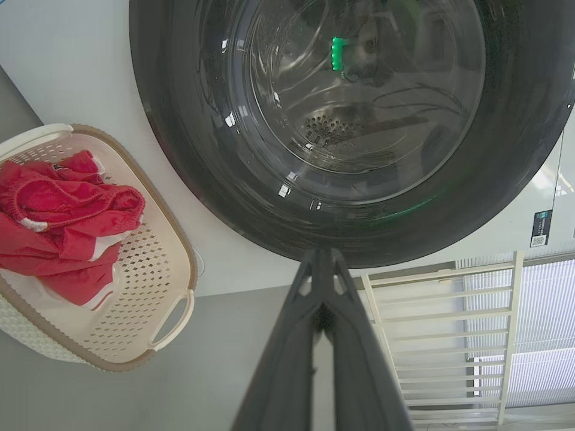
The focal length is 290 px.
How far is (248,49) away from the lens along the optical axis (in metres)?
0.355

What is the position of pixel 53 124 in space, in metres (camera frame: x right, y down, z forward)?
(-0.255, -0.099, 0.335)

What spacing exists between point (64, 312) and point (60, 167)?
0.190m

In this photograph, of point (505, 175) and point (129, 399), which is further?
point (129, 399)

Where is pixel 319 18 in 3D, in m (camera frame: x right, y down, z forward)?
(0.038, -0.236, 0.334)

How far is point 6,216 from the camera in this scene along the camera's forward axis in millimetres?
316

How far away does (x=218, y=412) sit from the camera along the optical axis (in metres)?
0.699

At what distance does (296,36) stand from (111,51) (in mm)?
225

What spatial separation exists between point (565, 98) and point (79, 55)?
551mm

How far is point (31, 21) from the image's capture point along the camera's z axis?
1.189 ft

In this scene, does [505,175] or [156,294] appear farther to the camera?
[156,294]

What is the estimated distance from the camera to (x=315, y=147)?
41.1cm

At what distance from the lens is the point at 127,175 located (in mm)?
447

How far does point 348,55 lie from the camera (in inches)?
13.57

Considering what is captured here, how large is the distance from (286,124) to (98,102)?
251 mm

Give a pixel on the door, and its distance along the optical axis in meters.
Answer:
(514,179), 0.301 meters

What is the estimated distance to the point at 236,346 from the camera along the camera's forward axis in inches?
32.01
